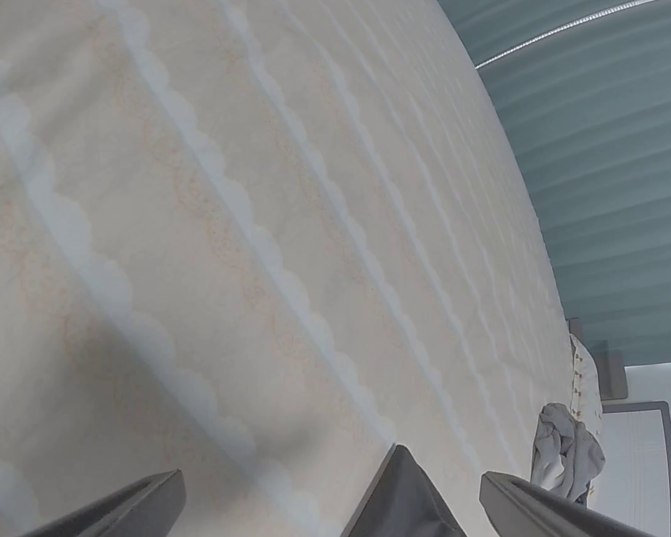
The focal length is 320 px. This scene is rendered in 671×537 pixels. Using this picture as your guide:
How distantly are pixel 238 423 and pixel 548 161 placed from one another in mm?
1565

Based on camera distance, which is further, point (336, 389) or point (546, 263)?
point (546, 263)

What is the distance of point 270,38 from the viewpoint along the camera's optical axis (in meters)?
0.22

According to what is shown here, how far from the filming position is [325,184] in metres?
0.22

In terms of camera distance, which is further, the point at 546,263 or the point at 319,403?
the point at 546,263

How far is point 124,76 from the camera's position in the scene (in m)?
0.13

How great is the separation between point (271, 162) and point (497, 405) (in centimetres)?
38.5

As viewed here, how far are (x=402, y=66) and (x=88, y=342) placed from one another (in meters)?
0.45

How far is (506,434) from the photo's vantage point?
0.38m

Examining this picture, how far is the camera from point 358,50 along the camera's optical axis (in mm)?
316

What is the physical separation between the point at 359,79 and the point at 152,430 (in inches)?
12.76

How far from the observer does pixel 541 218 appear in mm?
1366

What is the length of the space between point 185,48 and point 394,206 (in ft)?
0.64

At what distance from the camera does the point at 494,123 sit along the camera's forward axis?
91.1cm

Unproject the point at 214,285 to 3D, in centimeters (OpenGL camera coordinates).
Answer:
(-5.6, -0.7, -14.4)

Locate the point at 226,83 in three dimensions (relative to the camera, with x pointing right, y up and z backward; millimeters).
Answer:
(-63, 111, -177)

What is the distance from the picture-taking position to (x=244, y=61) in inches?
7.52

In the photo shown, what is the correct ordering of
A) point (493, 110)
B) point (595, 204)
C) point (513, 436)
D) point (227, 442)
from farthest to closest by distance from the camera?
point (595, 204) > point (493, 110) > point (513, 436) > point (227, 442)

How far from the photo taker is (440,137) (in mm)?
424

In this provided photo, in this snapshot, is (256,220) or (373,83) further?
(373,83)

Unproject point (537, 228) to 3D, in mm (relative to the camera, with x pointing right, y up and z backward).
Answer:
(698, 159, -1028)

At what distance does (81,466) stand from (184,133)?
154mm

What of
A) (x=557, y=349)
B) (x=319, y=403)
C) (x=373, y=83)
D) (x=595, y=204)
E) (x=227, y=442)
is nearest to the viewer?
(x=227, y=442)
